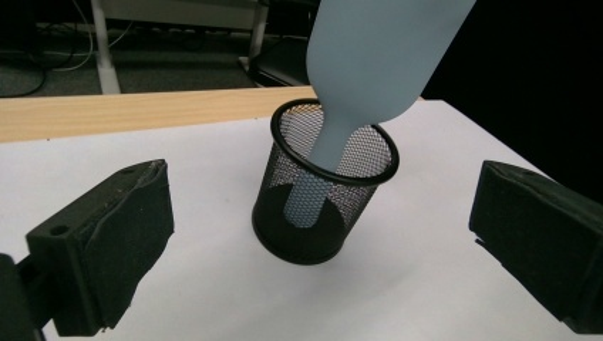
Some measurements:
How much is the distance from pixel (545,209) to pixel (174,159)?
[A] 28.1 centimeters [B] 56.5 centimeters [C] 80.1 centimeters [D] 39.8 centimeters
Answer:
A
Depth reading at pixel (545,209)?
[A] 3.2 centimeters [B] 7.1 centimeters [C] 34.1 centimeters [D] 15.5 centimeters
Answer:
B
Depth to pixel (174,159), please.
[A] 56.8 centimeters [B] 28.9 centimeters
Answer:
B
